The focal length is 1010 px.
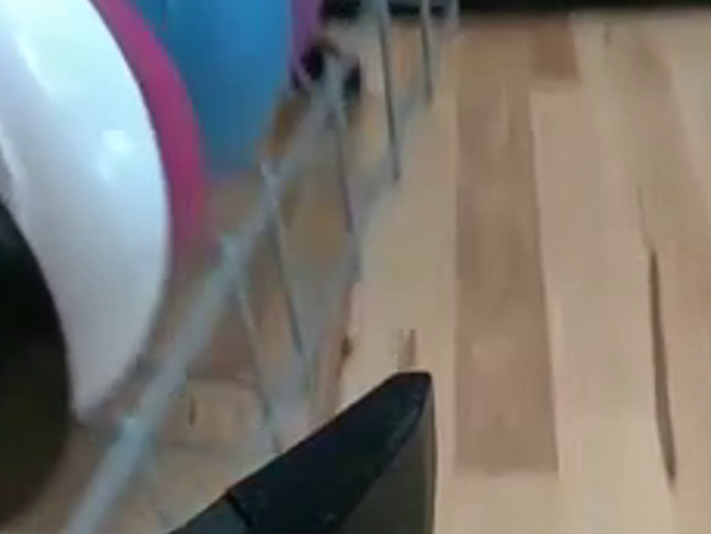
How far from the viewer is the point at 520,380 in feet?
1.468

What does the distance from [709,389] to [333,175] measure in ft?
0.796

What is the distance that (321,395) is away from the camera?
1.498 ft

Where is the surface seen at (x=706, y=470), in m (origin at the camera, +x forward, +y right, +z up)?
(0.400, 0.145, -0.084)

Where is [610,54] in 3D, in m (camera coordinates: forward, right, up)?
(0.624, 0.164, 0.136)

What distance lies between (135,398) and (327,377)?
0.086 meters

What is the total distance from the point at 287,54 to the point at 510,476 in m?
0.205

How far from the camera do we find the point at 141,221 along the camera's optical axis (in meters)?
0.340

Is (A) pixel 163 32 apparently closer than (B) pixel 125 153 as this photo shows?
No

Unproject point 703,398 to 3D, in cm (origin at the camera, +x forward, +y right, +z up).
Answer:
(42.6, 15.3, -5.8)

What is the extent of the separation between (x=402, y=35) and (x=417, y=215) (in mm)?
181

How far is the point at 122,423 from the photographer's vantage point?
45.7 centimetres

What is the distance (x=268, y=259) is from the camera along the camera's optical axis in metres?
0.526

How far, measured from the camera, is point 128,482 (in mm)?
435

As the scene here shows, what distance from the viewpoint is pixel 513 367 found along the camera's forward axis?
45.4 cm

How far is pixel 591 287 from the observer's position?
0.483m

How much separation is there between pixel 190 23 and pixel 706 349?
26.6cm

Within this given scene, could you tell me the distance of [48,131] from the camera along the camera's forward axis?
327mm

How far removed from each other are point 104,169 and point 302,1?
16.5cm
